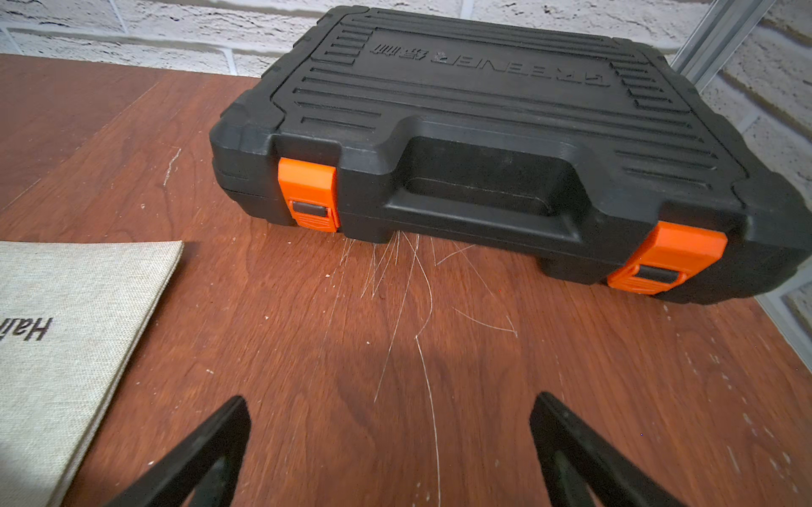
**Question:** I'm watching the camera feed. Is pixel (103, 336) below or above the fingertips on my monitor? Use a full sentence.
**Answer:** In the frame, pixel (103, 336) is above the fingertips.

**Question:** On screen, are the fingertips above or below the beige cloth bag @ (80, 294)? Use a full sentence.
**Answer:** In the photo, the fingertips are below the beige cloth bag @ (80, 294).

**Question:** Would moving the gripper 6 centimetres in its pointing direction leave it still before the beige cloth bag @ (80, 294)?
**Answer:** yes

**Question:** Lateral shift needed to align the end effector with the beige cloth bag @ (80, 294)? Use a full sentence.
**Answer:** In the left-right direction, the beige cloth bag @ (80, 294) is displaced from the claw by 20.1 centimetres left.

